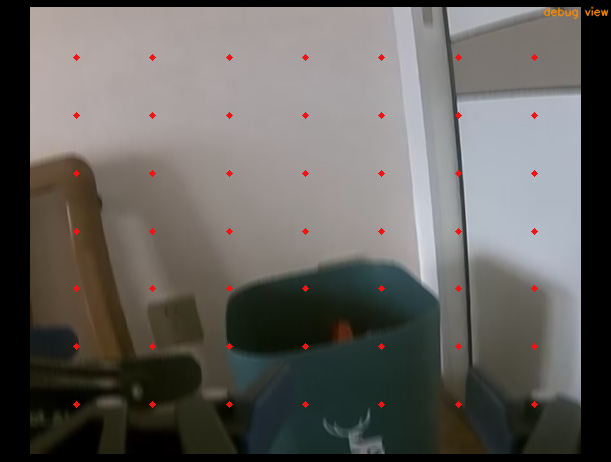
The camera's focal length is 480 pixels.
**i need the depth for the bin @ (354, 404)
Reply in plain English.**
The distance from the camera to the bin @ (354, 404) comes out to 43.4 centimeters.

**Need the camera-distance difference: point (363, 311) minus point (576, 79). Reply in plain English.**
The additional distance from the camera to point (363, 311), beyond point (576, 79), is 22.5 centimeters.

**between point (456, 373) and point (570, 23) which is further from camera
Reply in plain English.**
Ranking point (456, 373) and point (570, 23) by depth, the farther comes out as point (456, 373).

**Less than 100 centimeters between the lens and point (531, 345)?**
Yes.

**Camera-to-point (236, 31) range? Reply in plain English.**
The distance between the lens and point (236, 31) is 71.0 centimeters.

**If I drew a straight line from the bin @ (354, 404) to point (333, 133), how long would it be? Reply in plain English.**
The real-world distance between the bin @ (354, 404) and point (333, 133) is approximately 46.1 centimeters.

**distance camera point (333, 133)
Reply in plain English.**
From the lens, point (333, 133) is about 76.9 centimeters away.

